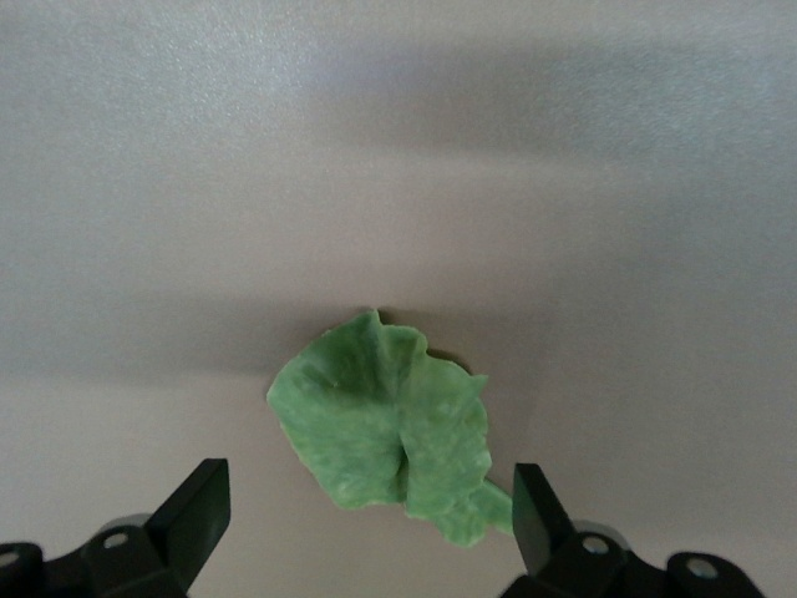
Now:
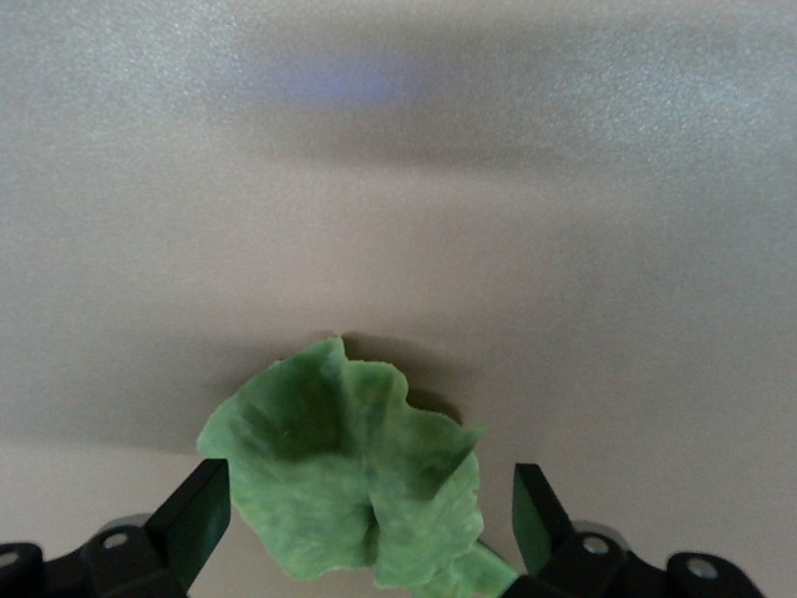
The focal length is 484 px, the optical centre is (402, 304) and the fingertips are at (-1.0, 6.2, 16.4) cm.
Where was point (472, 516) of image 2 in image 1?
[482, 453]
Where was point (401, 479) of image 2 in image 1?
[424, 416]
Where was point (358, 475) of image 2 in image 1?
[391, 418]
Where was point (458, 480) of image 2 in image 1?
[470, 423]
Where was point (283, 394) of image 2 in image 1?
[333, 355]
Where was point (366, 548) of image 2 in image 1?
[398, 487]
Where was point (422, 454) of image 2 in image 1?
[441, 399]
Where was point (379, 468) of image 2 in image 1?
[407, 410]
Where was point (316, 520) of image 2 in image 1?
[359, 458]
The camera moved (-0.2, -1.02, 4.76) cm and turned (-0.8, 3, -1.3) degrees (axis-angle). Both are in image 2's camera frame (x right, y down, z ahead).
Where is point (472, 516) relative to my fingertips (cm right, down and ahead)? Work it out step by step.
In image 1: (482, 453)
Lens distortion: small
Corrected for the turn = (482, 453) rotated by (0.8, -3, 1.3) degrees = (453, 446)
Shift in y = 446 - 516 = -70 px
Pixels from centre = 446 - 304 = 142 px
Depth = (focal length · move down - pixels from centre · move ahead) / shift = (484 · (-1.02) - 142 · 4.76) / (-70) = (-493.68 - 675.92) / (-70) = -1169.6 / (-70) = 16.7 cm
Right of the camera = (x - centre x) · depth / focal length = (472 - 402) · 16.7 / 484 = 2.4 cm
Down from the camera = (y - centre y) · depth / focal length = (516 - 304) · 16.7 / 484 = 7.3 cm
From the fingertips = (right, down, depth) - fingertips = (2.4, 7.3, 16.7) - (-1.0, 6.2, 16.4) = (3.4, 1.1, 0.3) cm
Between the fingers? maybe
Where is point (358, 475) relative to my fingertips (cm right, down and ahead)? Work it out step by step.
In image 1: (391, 418)
Lens distortion: small
Corrected for the turn = (391, 418) rotated by (0.8, -3, 1.3) degrees = (363, 411)
Shift in y = 411 - 475 = -64 px
Pixels from centre = 411 - 304 = 107 px
Depth = (focal length · move down - pixels from centre · move ahead) / shift = (484 · (-1.02) - 107 · 4.76) / (-64) = (-493.68 - 509.32) / (-64) = -1003 / (-64) = 15.7 cm
Right of the camera = (x - centre x) · depth / focal length = (358 - 402) · 15.7 / 484 = -1.4 cm
Down from the camera = (y - centre y) · depth / focal length = (475 - 304) · 15.7 / 484 = 5.5 cm
From the fingertips = (right, down, depth) - fingertips = (-1.4, 5.5, 15.7) - (-1.0, 6.2, 16.4) = (-0.4, -0.7, -0.7) cm
Between the fingers? yes
